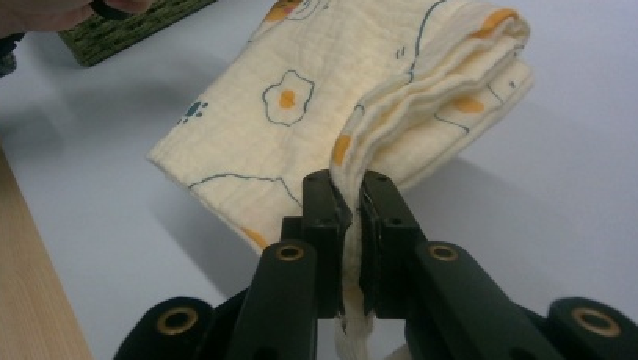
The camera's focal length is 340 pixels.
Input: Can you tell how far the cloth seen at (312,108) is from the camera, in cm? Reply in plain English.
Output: Looking through the camera, the cloth seen at (312,108) is about 14 centimetres away.
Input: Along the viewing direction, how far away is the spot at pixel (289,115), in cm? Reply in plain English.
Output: Seen from the camera, the spot at pixel (289,115) lies at a depth of 15 centimetres.
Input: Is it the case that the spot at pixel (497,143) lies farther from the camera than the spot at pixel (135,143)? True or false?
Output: False
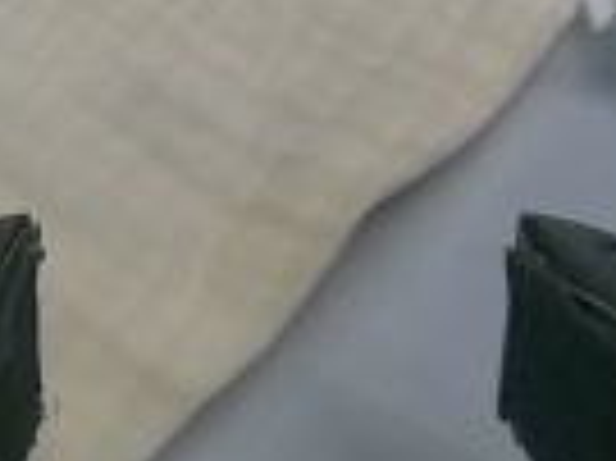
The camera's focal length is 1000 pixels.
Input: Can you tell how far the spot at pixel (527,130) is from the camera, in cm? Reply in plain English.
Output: Looking through the camera, the spot at pixel (527,130) is about 16 centimetres away.
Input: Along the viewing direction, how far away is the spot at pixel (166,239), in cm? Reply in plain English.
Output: Seen from the camera, the spot at pixel (166,239) lies at a depth of 15 centimetres.
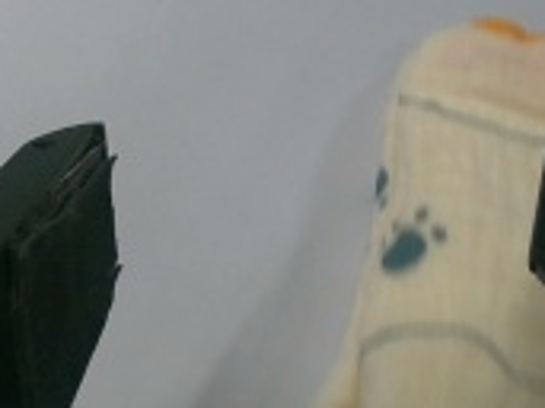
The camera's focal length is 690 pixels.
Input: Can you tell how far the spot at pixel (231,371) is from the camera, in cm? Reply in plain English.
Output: Looking through the camera, the spot at pixel (231,371) is about 15 centimetres away.
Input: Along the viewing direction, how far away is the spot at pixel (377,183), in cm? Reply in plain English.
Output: Seen from the camera, the spot at pixel (377,183) lies at a depth of 18 centimetres.
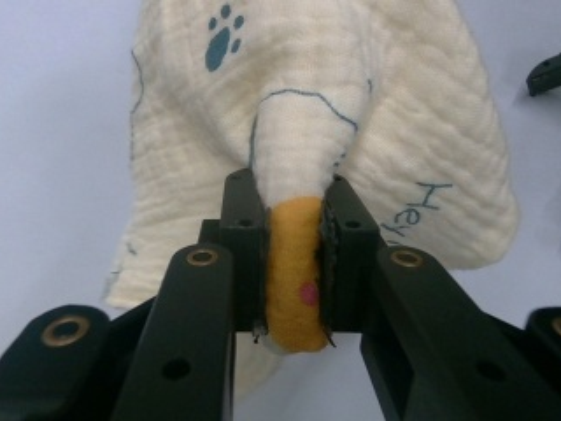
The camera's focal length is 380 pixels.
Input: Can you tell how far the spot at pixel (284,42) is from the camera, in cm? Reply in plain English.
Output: Looking through the camera, the spot at pixel (284,42) is about 10 centimetres away.
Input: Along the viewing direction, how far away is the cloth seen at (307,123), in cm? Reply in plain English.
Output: Seen from the camera, the cloth seen at (307,123) lies at a depth of 10 centimetres.
